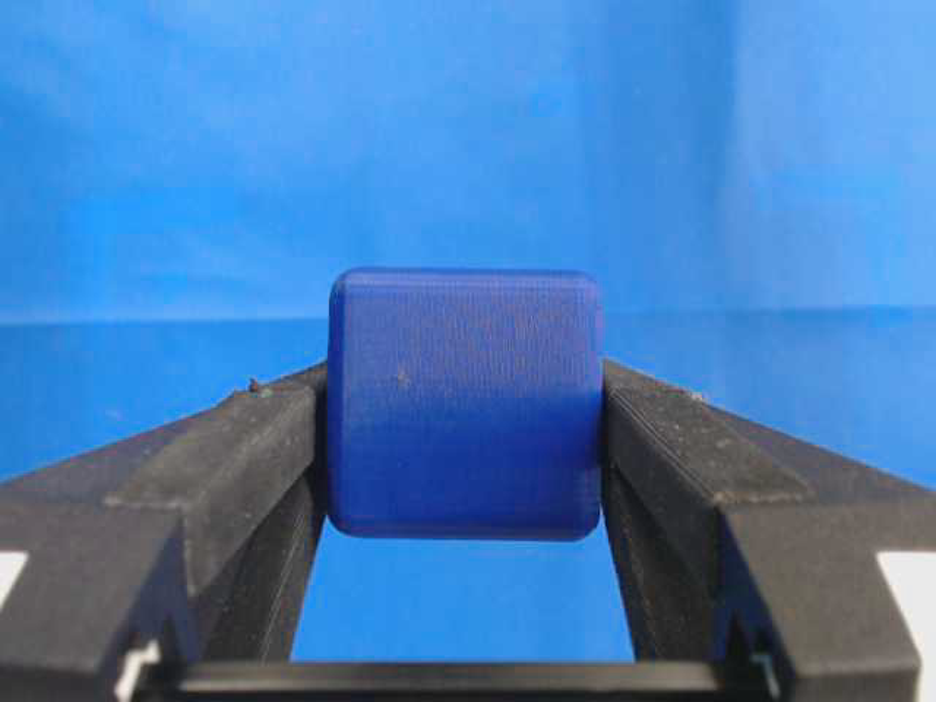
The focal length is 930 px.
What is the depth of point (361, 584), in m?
0.38
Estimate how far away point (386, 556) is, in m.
0.38
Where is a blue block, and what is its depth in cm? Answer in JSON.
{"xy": [465, 372], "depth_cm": 14.4}
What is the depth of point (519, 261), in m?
0.40
